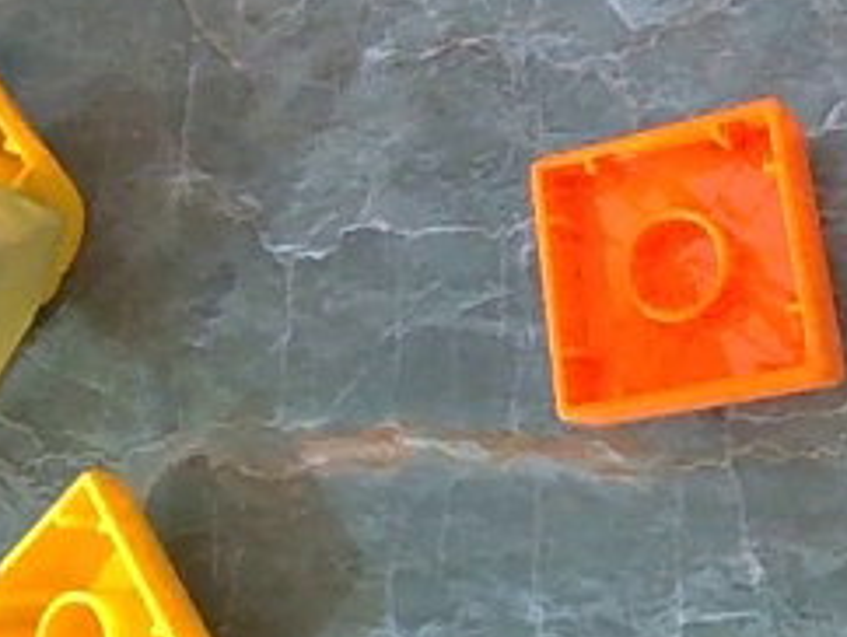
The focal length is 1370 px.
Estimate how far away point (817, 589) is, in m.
0.152
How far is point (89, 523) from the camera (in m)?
0.179
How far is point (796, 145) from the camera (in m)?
0.156
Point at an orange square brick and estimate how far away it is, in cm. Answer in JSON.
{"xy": [680, 260], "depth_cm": 16.0}
